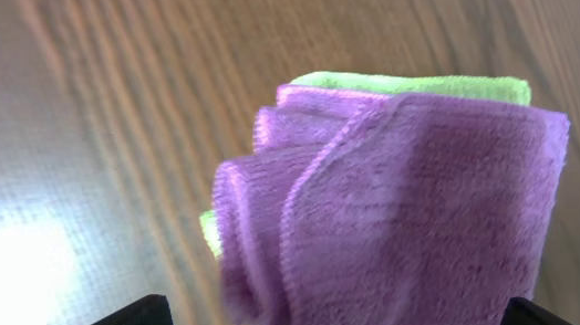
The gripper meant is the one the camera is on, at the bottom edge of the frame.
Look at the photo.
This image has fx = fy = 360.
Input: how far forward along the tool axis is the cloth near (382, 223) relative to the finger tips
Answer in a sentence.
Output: The forward distance from the fingertips along the gripper's pointing direction to the cloth near (382, 223) is 4.8 centimeters.
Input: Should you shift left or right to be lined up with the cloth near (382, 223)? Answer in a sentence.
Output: The cloth near (382, 223) is positioned to the gripper's right.
